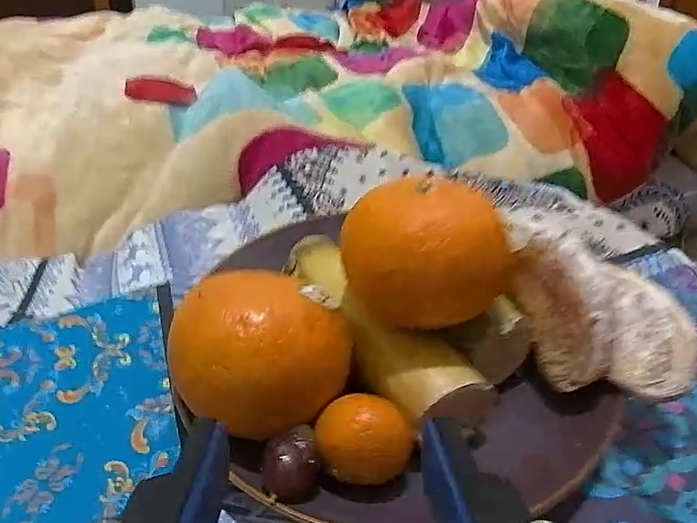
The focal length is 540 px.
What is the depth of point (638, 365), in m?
0.188
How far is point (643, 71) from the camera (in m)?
0.534
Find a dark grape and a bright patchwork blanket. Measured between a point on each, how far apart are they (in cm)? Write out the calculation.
Dark grape: pixel (292, 463), depth: about 16.7 cm
Bright patchwork blanket: pixel (326, 116), depth: about 52.5 cm
Gap across the image: about 23.6 cm
Depth gap = 52.5 - 16.7 = 35.8 cm
Total distance = sqrt(gap across the image^2 + depth gap^2) = sqrt(23.6^2 + 35.8^2) = 42.9 cm
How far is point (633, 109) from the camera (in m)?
0.547
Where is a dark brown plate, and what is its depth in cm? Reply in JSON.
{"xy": [552, 457], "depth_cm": 18.2}
